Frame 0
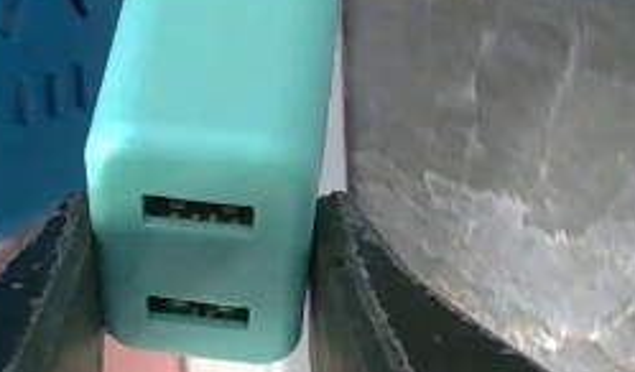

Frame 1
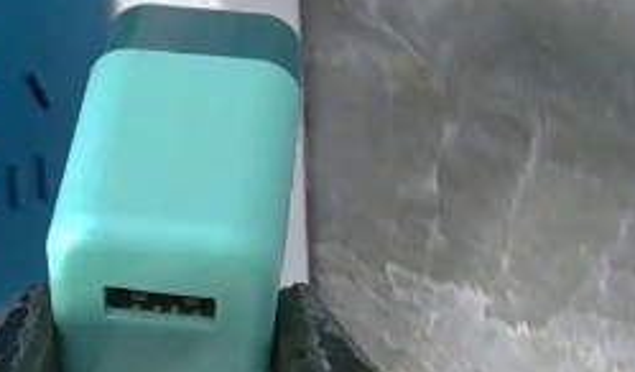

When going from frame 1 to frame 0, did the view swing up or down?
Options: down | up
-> down
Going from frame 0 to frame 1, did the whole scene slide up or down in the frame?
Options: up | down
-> down
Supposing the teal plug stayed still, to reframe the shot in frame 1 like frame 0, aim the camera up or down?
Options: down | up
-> down
